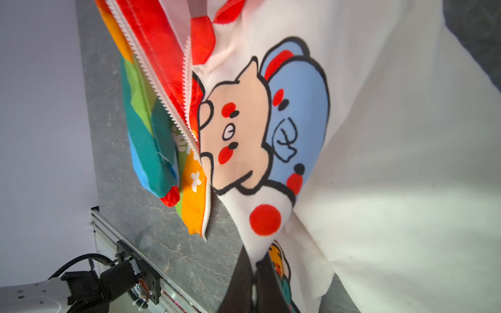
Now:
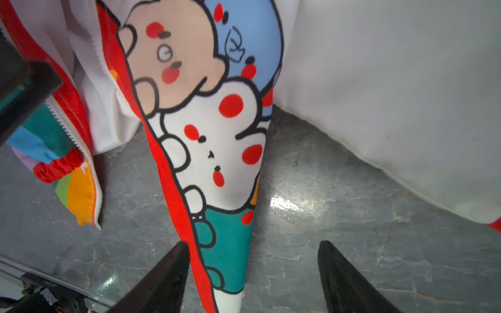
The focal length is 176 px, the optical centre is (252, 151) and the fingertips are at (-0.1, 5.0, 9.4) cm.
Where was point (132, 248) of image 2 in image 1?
[215, 253]
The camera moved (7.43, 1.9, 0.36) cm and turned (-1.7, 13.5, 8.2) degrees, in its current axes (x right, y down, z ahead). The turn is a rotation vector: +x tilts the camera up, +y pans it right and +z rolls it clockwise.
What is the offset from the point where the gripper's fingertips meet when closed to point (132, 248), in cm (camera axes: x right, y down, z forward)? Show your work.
Same point in image 1: (215, 253)
Lens distortion: small
Without the rotation = (215, 253) rotated by (1.7, -13.5, -8.2) degrees = (186, 261)
Shift in x = 186 - 132 = 54 px
Pixels from centre = 186 - 252 = -66 px
Depth = (focal length × move right - pixels from centre × move ahead) / shift = (176 × 7.43 - (-66) × 0.36) / 54 = (1307.68 - (-23.76)) / 54 = 1331.44 / 54 = 24.7 cm
Right of the camera ≈ -17.0 cm
Down from the camera ≈ 12.9 cm
Offset = (right, down, depth) - fingertips = (-17.0, 12.9, 24.7) - (-0.1, 5.0, 9.4) = (-16.9, 7.9, 15.3) cm
Would the fingertips close on that exact spot? no
